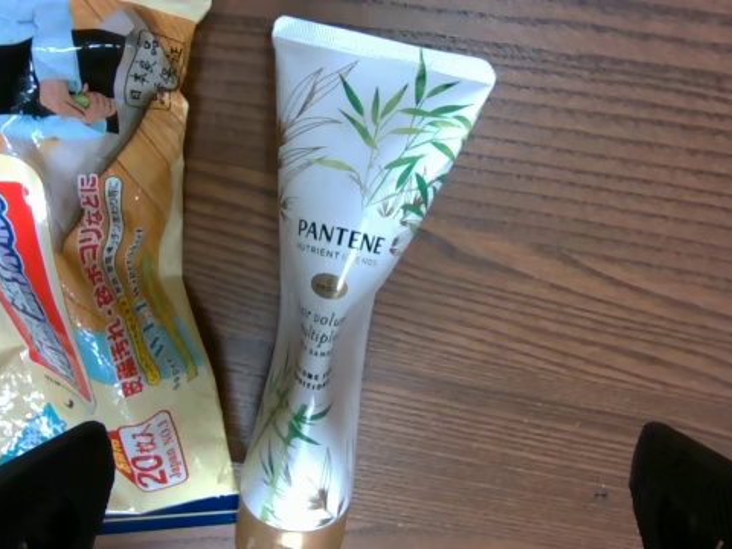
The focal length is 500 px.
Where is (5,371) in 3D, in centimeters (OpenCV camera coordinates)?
(-14.3, 3.8, 19.3)

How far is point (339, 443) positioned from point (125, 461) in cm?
8.5

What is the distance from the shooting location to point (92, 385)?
17.6 cm

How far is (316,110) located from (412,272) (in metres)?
0.085

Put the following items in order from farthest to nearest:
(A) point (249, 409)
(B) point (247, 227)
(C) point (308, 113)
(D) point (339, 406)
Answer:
(A) point (249, 409)
(B) point (247, 227)
(D) point (339, 406)
(C) point (308, 113)

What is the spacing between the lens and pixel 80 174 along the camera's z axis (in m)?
0.149

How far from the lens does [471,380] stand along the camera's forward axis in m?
0.238

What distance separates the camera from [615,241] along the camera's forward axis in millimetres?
222

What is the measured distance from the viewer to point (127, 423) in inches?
7.18

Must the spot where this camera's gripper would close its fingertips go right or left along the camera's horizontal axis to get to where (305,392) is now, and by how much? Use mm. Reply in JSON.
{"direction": "left", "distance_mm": 19}

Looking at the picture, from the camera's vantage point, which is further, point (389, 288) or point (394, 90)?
point (389, 288)

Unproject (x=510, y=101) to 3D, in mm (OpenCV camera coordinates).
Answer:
(58, -70, 199)

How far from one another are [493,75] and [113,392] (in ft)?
0.567

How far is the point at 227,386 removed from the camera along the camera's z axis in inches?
8.92

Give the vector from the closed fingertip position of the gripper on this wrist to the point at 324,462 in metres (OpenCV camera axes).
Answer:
(-0.014, 0.036, 0.087)

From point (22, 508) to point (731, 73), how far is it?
26.8cm

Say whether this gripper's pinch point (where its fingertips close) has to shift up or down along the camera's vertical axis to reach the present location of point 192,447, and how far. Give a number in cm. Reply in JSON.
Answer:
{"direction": "down", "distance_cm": 3.8}

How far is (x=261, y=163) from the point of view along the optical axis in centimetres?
19.7

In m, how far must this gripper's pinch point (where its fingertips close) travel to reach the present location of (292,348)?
0.090

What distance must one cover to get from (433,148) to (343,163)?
30 mm

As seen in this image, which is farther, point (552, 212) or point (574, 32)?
point (552, 212)

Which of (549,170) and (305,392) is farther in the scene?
(549,170)

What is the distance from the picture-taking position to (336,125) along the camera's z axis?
16.2cm

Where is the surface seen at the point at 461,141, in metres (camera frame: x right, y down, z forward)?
(0.033, -0.046, 0.170)

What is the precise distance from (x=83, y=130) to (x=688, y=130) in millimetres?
231

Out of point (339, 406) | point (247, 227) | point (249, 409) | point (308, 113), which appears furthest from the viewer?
point (249, 409)

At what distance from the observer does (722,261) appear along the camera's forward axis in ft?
0.756
